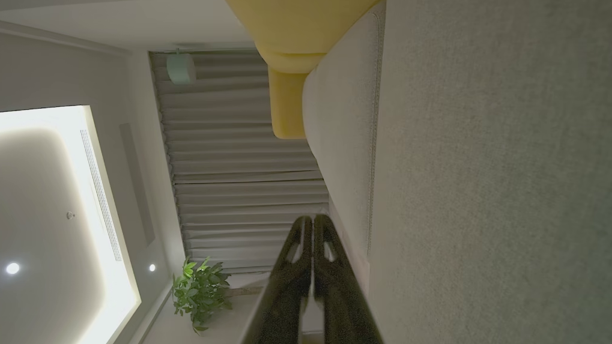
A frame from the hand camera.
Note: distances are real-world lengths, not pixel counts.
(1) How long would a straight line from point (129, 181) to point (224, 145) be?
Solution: 1.15 m
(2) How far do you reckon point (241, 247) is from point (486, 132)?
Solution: 4.25 m
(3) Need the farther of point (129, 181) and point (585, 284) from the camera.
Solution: point (129, 181)
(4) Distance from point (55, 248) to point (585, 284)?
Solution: 3.08 m
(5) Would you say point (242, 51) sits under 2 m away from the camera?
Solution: no
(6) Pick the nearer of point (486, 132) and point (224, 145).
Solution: point (486, 132)
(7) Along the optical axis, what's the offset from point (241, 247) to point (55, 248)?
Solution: -1.86 m
